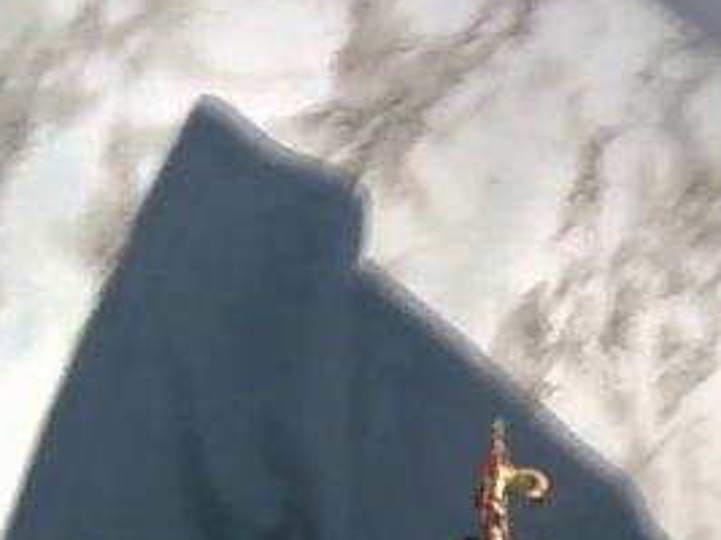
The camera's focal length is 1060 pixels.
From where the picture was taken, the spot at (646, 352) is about 0.587 metres away.
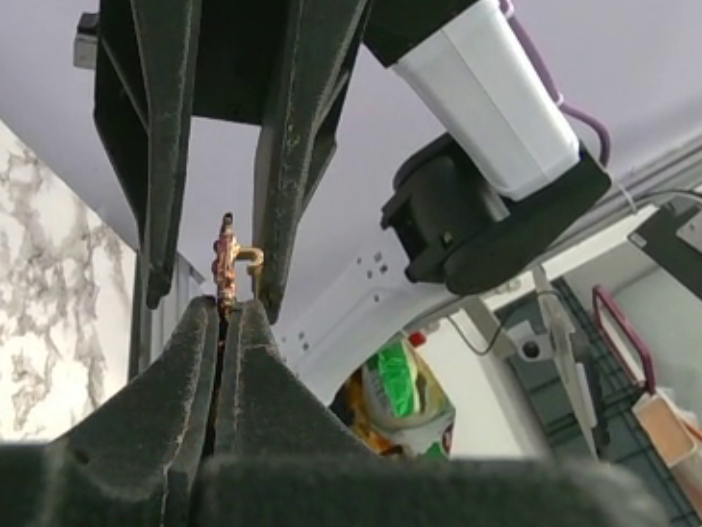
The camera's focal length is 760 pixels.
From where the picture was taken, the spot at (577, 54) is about 0.853 metres away.
